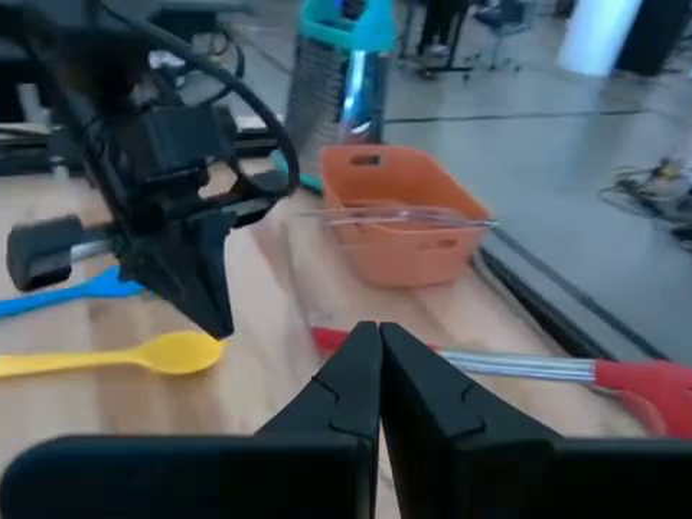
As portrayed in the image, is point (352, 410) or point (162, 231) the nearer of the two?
point (352, 410)

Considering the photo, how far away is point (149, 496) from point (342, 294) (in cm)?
44.2

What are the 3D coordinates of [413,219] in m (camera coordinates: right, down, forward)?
(0.073, -0.044, 0.522)

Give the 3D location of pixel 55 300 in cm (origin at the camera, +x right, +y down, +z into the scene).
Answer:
(-25.8, 3.6, 40.7)

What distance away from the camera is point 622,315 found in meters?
2.092

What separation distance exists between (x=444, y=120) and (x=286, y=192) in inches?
155.00

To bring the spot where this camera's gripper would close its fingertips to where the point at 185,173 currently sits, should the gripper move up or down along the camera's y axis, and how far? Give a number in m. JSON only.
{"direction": "up", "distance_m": 0.074}

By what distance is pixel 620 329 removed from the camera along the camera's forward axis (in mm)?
2000

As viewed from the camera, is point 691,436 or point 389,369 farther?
point 691,436

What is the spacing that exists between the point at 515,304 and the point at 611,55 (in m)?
6.239

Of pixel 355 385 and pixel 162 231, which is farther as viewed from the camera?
pixel 162 231

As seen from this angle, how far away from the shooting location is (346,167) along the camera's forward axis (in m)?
0.603

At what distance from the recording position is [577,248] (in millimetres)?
2534

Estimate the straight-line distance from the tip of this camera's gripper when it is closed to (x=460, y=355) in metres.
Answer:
0.250

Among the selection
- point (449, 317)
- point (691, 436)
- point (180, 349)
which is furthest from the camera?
point (449, 317)

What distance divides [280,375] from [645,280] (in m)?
2.509

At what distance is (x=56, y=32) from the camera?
0.239 meters

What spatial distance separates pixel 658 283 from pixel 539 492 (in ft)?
9.107

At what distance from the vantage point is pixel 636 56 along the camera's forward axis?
18.138ft

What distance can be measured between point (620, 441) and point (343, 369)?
0.047 metres

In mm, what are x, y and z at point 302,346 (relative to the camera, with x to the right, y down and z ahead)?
(-39, 76, 410)

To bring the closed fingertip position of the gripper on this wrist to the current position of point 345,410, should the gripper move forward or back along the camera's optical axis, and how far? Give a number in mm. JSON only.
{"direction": "back", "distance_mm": 45}

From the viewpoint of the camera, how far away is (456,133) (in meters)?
3.763

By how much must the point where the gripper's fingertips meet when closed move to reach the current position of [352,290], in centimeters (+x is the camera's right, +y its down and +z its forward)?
(-0.1, 1.3, 37.6)

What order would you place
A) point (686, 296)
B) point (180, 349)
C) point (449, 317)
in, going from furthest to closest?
1. point (686, 296)
2. point (449, 317)
3. point (180, 349)

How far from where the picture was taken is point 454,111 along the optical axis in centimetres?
419.4

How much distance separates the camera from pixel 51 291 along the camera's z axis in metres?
0.413
